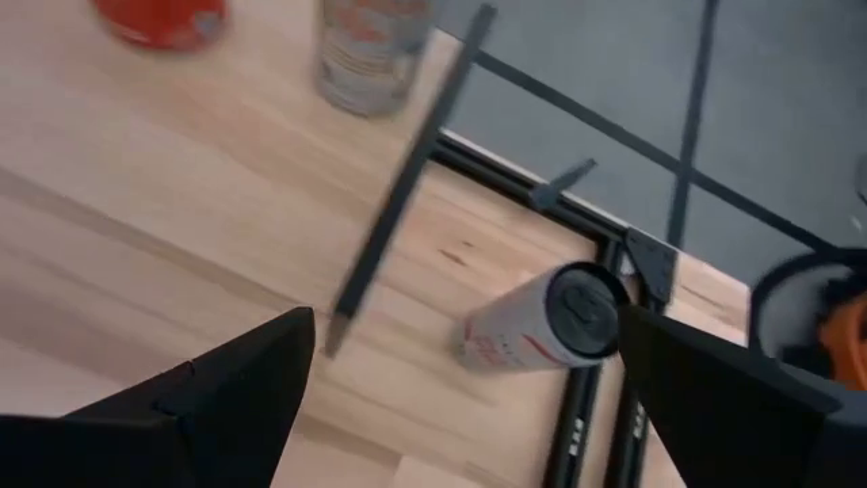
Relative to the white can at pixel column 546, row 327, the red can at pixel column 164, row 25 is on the left in the image.
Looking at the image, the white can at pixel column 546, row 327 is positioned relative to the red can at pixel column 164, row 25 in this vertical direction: down.
